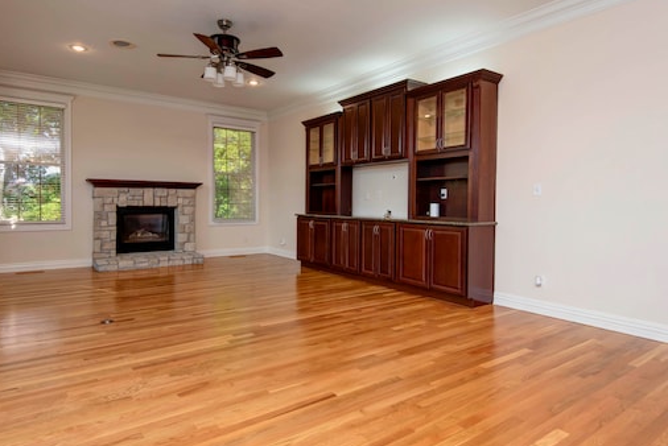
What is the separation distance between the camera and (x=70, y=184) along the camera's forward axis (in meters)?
6.51

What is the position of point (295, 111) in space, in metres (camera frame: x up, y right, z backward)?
(2.09, -0.74, -7.87)

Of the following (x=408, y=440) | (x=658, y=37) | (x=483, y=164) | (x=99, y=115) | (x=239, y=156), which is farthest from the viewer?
(x=239, y=156)

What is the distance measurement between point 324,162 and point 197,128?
2.71m

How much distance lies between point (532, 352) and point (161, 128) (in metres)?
6.63

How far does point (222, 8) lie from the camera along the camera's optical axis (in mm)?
3948

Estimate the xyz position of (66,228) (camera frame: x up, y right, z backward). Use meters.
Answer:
(-0.09, -4.23, -6.52)

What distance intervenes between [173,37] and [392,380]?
4.23 metres

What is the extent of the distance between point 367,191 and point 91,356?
440cm

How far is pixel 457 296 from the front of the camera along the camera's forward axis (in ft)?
14.8

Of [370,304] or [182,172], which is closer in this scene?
[370,304]

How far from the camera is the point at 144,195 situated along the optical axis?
6983mm

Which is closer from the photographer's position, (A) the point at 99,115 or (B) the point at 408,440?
(B) the point at 408,440

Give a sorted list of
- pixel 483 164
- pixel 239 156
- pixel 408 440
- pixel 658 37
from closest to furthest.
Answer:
pixel 408 440
pixel 658 37
pixel 483 164
pixel 239 156

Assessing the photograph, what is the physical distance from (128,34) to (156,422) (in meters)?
4.20

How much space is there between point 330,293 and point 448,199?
5.79 ft

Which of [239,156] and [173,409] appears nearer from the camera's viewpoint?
[173,409]

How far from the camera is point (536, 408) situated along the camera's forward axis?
233cm

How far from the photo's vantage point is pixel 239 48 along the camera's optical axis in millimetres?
4961

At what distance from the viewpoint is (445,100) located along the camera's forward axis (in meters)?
4.74

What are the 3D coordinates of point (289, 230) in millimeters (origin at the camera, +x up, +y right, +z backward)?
(-130, -856, -8090)

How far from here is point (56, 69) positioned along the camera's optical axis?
18.8ft

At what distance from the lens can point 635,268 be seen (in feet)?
12.2
